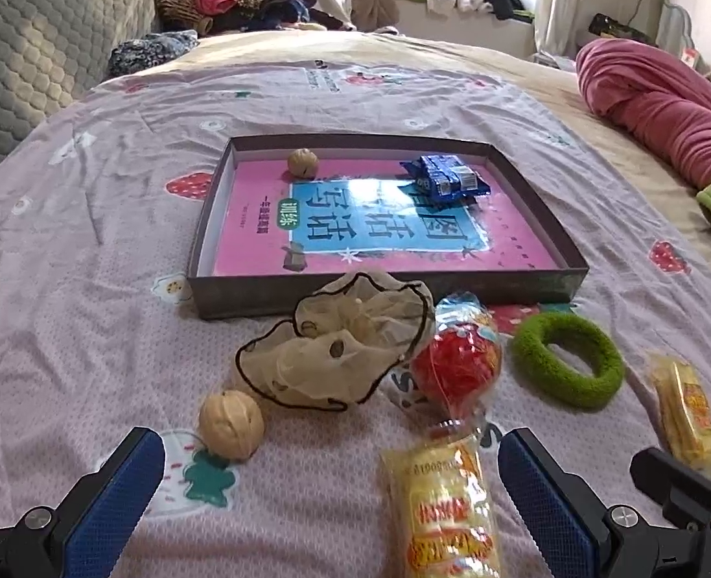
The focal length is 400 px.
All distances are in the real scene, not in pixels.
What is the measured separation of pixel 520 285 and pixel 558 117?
0.653m

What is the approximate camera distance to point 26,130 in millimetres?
566

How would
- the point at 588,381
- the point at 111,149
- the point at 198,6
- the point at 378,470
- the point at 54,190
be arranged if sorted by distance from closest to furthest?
1. the point at 378,470
2. the point at 588,381
3. the point at 54,190
4. the point at 111,149
5. the point at 198,6

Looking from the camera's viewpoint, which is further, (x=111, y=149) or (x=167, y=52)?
(x=167, y=52)

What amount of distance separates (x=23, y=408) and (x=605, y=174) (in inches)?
28.19

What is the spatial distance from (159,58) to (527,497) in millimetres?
1285

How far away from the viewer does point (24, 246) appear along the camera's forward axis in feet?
0.948

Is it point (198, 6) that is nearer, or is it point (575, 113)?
point (575, 113)

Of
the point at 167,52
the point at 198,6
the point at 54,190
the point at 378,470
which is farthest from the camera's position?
the point at 198,6

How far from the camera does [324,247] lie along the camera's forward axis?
318 millimetres

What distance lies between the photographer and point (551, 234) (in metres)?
0.339

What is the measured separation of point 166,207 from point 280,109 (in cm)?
26.4

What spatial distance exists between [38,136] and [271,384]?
60.7 cm

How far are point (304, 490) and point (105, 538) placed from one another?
0.122 m

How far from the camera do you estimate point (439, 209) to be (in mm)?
375

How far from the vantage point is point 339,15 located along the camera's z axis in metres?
1.977

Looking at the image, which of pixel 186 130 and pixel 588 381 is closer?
pixel 588 381

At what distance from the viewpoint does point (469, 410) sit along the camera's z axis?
195 millimetres

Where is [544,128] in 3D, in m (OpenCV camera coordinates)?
(0.329, -0.282, 0.601)

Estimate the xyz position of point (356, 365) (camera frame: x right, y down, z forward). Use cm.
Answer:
(0.0, 3.4, 17.7)

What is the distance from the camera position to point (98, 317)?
24.5 cm

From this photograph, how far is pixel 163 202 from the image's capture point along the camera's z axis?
0.355 metres

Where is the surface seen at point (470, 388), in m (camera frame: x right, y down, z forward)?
(0.058, 0.049, 0.191)
